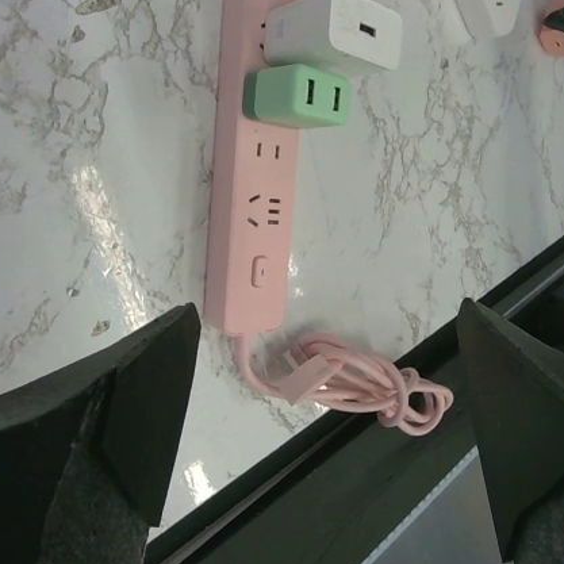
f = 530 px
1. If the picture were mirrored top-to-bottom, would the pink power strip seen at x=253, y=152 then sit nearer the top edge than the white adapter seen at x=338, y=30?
yes
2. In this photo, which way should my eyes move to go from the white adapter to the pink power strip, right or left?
left
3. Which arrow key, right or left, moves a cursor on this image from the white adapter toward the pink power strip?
left
